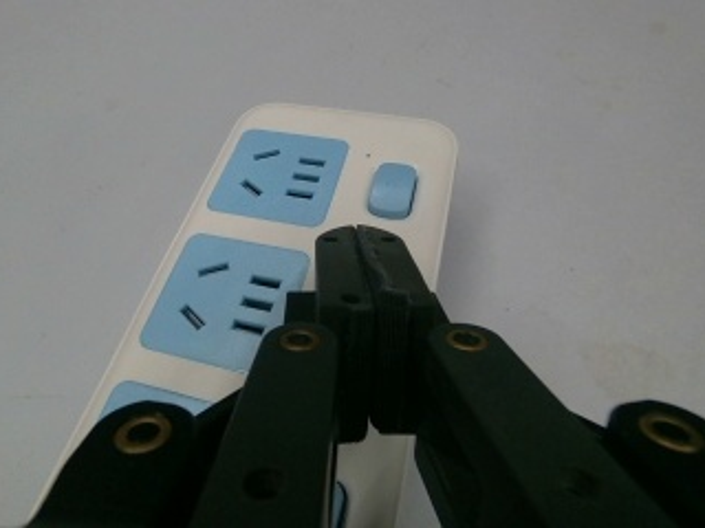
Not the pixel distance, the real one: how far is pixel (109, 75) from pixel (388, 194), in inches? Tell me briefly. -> Pixel (388, 194) lies at a distance from pixel (109, 75) of about 6.5 inches.
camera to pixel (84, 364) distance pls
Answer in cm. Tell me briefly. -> The camera sees pixel (84, 364) at a depth of 13.9 centimeters.
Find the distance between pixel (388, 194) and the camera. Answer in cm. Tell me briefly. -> The camera is separated from pixel (388, 194) by 13.1 centimeters.
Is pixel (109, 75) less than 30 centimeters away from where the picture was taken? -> Yes.
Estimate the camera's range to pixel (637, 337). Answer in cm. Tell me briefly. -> Looking through the camera, pixel (637, 337) is about 13.8 centimeters away.
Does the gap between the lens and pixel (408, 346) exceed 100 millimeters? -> No.
